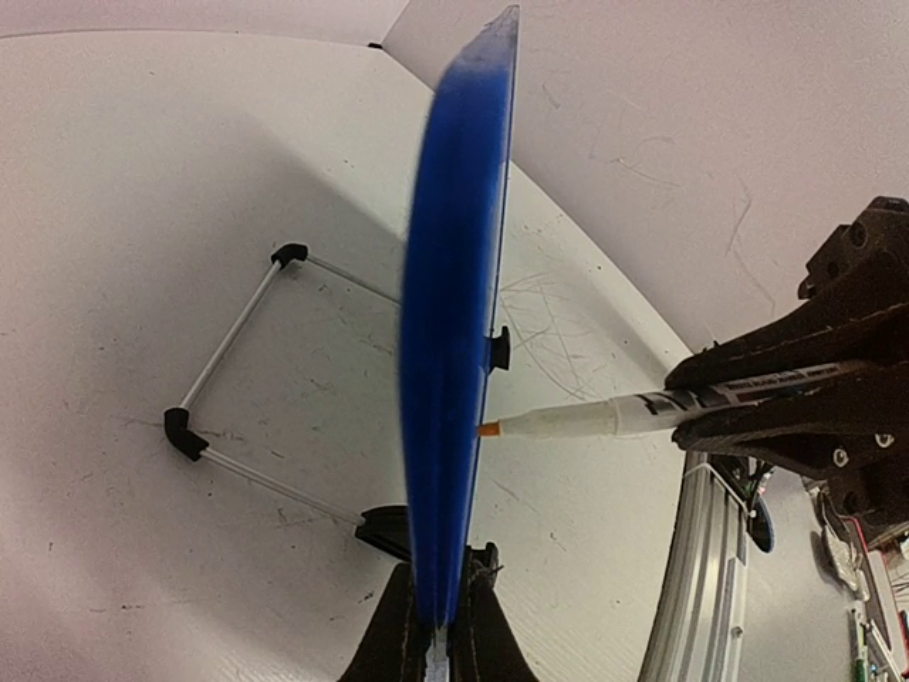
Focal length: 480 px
What distance lies between the marker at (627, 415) and the tips of the gripper? No need to be exact.
Answer: 6 cm.
